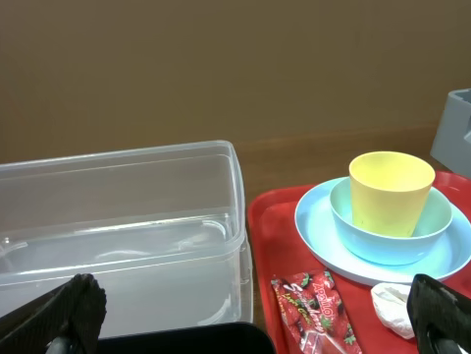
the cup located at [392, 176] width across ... 7 centimeters
